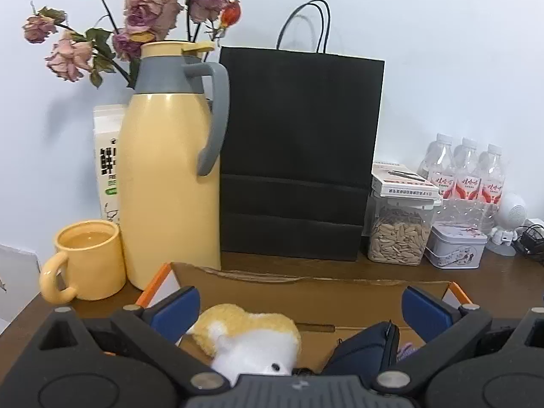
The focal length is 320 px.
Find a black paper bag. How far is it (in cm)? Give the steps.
Position in the image: (299, 156)
Endpoints: (285, 256), (302, 51)
Span in pixels = √((302 - 285)² + (256 - 51)²) = 206 px
Real span ≈ 32.6 cm
Depth = focal length × real span / span in pixels = 320 × 32.6 / 206 = 50.6 cm
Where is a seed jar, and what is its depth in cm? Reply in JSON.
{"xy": [401, 232], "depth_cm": 50.0}
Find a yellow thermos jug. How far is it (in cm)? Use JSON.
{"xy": [168, 181], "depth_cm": 33.4}
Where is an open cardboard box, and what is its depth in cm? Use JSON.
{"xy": [304, 281], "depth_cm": 33.0}
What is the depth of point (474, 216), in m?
0.578
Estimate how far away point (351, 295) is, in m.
0.338
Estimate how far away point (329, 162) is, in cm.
47.8
